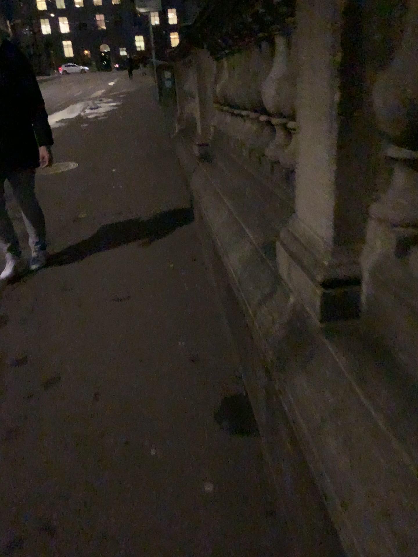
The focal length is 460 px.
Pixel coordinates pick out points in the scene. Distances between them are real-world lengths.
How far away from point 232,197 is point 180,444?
144cm

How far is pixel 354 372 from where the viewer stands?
101cm

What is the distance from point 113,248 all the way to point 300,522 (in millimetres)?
2825

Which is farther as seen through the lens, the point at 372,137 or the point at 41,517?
the point at 41,517

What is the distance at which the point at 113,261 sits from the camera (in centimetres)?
344

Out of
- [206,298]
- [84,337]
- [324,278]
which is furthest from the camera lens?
[206,298]

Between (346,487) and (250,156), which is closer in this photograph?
(346,487)

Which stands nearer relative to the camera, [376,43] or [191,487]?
[376,43]

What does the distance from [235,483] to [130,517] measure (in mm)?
358

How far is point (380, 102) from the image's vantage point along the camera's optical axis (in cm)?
100

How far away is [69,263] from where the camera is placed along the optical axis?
137 inches

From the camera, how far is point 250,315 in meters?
1.65

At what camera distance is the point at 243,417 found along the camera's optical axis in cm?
184

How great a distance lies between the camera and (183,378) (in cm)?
209

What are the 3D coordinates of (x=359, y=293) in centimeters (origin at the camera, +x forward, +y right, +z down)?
(114, 37, 5)

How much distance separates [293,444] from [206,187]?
2.39 m

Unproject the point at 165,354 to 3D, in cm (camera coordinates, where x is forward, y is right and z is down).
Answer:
(228, -21, 41)

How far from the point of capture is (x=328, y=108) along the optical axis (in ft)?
3.58

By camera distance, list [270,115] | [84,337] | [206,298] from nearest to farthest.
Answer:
[270,115], [84,337], [206,298]

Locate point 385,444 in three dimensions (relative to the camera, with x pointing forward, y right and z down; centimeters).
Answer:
(85, 33, 32)

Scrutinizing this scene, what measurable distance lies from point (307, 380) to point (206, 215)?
5.86ft

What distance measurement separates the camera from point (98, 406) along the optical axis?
198cm

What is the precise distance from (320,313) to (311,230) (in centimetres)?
23
